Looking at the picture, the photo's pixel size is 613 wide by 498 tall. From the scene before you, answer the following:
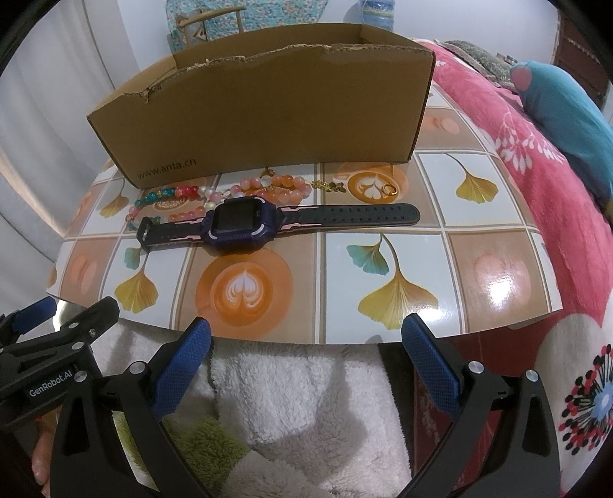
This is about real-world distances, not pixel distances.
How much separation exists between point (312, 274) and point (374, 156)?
125 millimetres

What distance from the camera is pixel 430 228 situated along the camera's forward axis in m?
0.160

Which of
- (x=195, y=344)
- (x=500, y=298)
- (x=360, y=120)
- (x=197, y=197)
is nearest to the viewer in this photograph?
(x=195, y=344)

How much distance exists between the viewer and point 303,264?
0.155 metres

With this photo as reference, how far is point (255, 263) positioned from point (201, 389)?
0.108 m

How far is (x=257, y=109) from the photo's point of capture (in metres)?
0.151

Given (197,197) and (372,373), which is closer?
(372,373)

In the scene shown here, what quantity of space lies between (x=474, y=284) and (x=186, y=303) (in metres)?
0.203

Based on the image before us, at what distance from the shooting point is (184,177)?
0.684 ft

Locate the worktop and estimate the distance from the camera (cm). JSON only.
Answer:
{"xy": [478, 245], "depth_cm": 14.7}

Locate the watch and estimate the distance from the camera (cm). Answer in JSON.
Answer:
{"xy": [240, 225], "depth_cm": 15.8}

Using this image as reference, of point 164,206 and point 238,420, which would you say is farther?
point 164,206

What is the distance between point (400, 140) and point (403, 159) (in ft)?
0.078

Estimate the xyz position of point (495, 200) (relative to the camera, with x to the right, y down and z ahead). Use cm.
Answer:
(18.0, -4.9, 16.2)

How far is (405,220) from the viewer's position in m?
0.164

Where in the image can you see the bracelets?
(215, 197)

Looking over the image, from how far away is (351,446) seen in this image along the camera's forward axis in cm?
11.6

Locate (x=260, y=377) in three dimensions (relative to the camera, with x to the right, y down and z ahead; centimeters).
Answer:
(-2.9, 8.5, 14.3)

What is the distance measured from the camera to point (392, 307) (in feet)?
0.446

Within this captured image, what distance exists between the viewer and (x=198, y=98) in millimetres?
135
